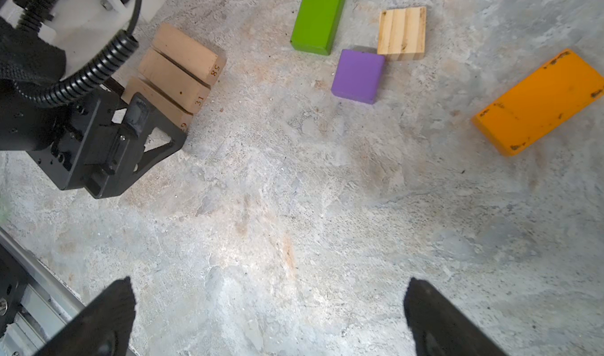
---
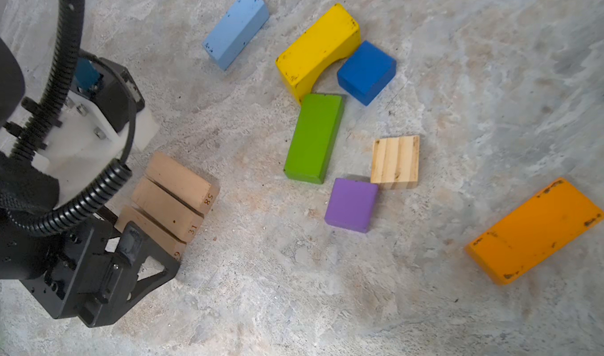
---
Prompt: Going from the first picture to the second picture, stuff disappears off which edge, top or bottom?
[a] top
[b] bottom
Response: [b]

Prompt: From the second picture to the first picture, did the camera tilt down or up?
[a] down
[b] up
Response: [a]

